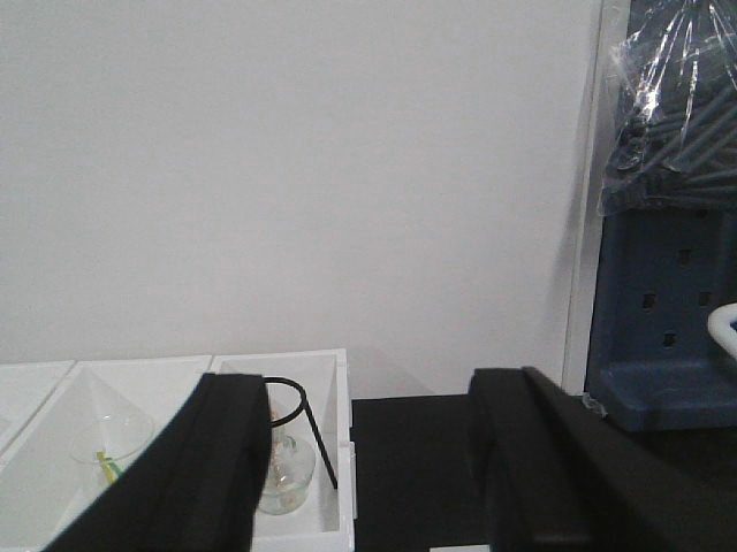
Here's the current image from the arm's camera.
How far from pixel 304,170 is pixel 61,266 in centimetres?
31.8 centimeters.
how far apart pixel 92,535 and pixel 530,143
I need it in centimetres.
66.0 centimeters.
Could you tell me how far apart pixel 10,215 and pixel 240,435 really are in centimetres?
70.5 centimeters.
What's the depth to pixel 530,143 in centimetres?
66.5 centimeters.
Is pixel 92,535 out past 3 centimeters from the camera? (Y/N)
Y.
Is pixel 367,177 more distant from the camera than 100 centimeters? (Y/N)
N.
